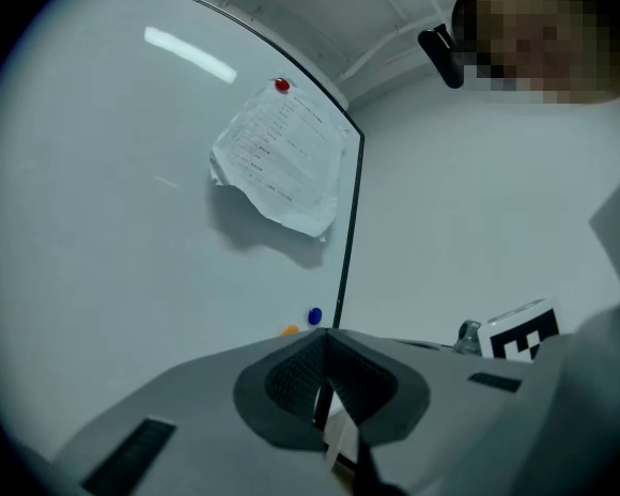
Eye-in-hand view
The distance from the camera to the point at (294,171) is 23.3 cm.
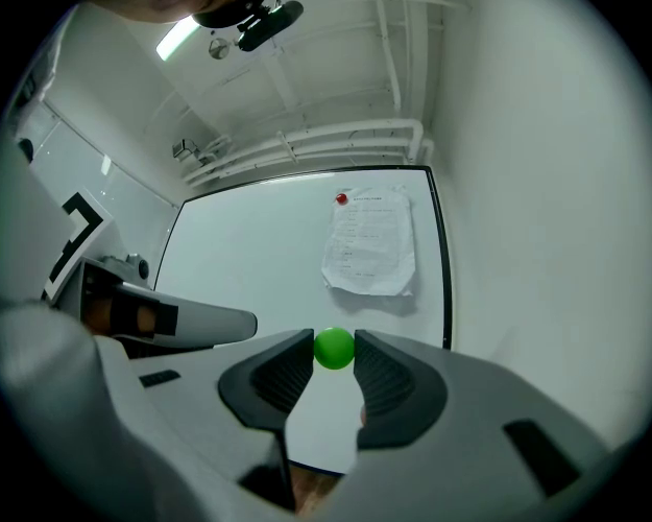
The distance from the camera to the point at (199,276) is 48.1 cm.
